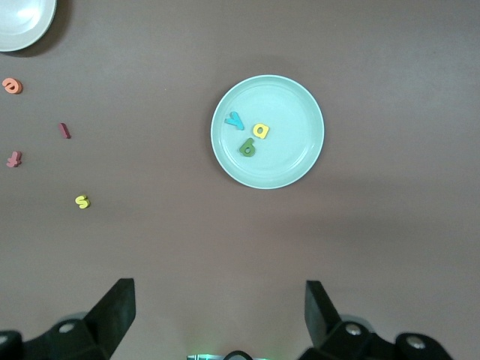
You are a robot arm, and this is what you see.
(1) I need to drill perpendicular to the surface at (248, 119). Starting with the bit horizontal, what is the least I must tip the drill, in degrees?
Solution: 88
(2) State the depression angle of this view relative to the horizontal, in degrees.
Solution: 75
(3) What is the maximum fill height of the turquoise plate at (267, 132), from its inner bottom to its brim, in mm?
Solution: 21
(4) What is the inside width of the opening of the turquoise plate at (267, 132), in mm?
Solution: 187
